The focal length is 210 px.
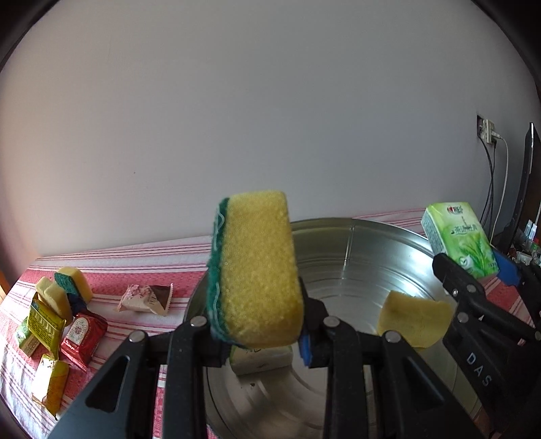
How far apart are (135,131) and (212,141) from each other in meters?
0.136

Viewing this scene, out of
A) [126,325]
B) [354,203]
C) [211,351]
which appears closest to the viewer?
[211,351]

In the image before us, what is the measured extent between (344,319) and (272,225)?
0.507 ft

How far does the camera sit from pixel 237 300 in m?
0.067

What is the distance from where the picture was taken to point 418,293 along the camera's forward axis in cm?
18.3

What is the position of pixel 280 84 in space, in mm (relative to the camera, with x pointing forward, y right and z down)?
(256, 22, -220)

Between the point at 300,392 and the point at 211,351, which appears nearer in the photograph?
the point at 211,351

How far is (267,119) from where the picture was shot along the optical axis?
282 millimetres

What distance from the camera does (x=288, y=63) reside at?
239 millimetres

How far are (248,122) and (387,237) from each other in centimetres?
25.0

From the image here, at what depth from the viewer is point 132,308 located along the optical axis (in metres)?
0.190

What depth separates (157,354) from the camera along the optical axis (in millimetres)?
64

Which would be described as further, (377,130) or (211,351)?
(377,130)

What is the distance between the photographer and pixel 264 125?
0.287m

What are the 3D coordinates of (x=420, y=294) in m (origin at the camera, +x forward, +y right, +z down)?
(0.181, 0.177, 0.073)

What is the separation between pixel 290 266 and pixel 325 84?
0.318 metres

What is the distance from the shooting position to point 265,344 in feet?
0.223

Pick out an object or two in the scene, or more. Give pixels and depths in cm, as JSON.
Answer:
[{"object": "yellow-and-green sponge", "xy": [260, 270], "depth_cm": 7.2}]
